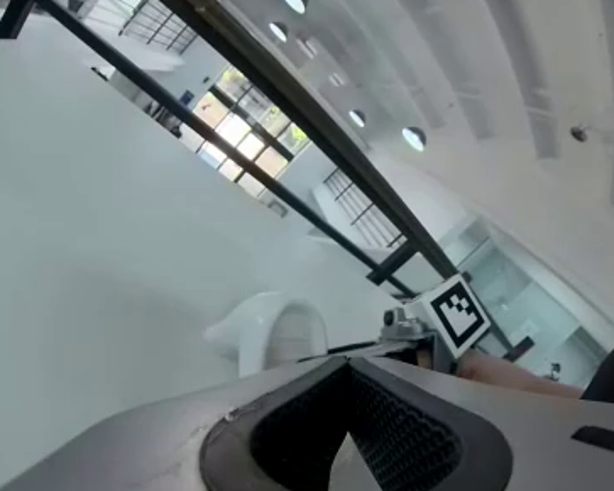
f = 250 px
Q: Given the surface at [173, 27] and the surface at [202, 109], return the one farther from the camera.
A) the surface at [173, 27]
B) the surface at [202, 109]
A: B) the surface at [202, 109]
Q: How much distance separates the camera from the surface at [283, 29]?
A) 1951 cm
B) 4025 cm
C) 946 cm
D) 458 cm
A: D) 458 cm
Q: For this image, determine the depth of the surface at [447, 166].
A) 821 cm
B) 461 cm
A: B) 461 cm
